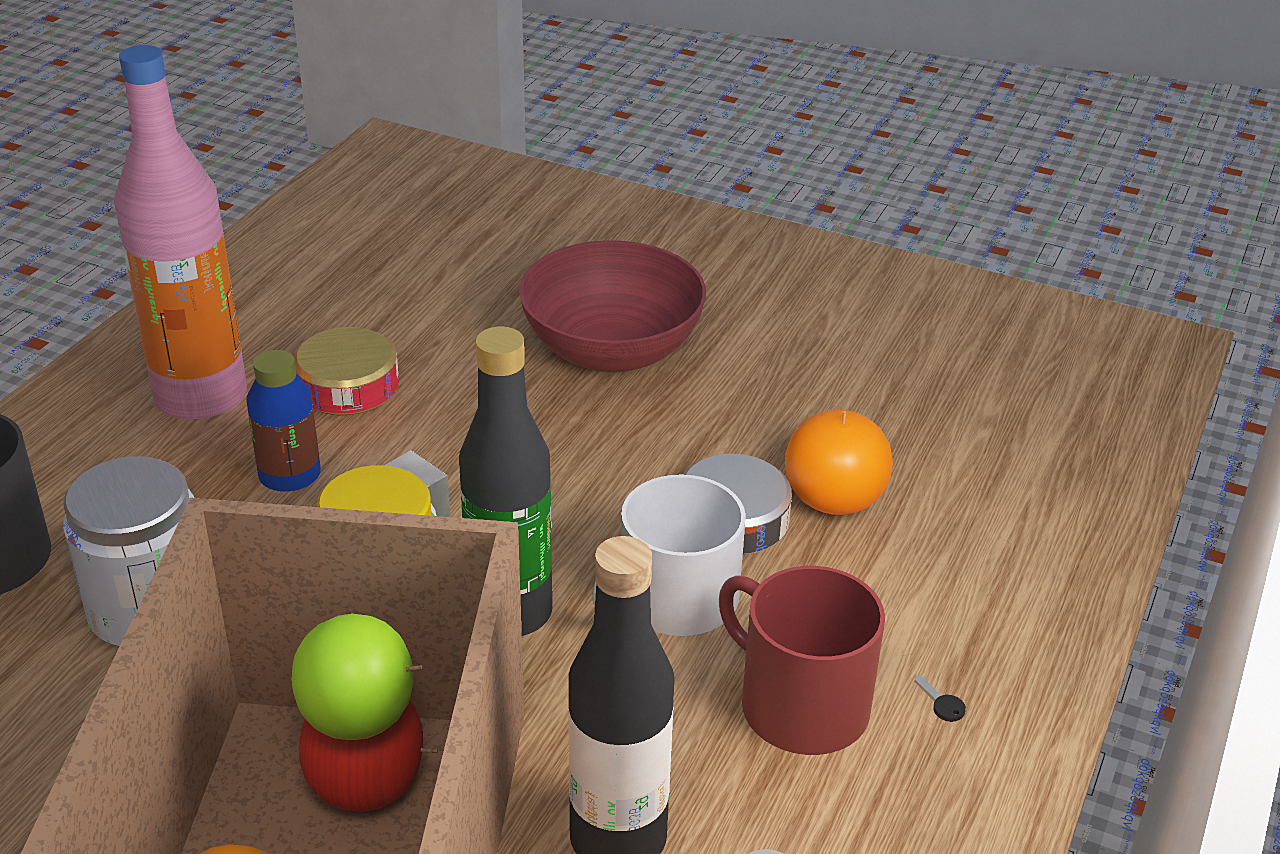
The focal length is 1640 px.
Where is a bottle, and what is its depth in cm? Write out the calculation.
Location: (620, 713)
Endpoints: (569, 695), (673, 695)
Apparent span = 673 - 569 = 104 px
Actual span ~ 5.8 cm
Distance from the camera = focal length * actual span / apparent span = 1640 * 5.8 / 104 = 91.5 cm
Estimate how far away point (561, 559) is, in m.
1.210
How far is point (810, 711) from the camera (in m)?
1.042
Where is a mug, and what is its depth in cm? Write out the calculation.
Location: (686, 529)
Endpoints: (683, 475), (683, 635)
Apparent span = 635 - 475 = 160 px
Actual span ~ 11.4 cm
Distance from the camera = focal length * actual span / apparent span = 1640 * 11.4 / 160 = 116.8 cm
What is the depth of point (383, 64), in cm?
302.8
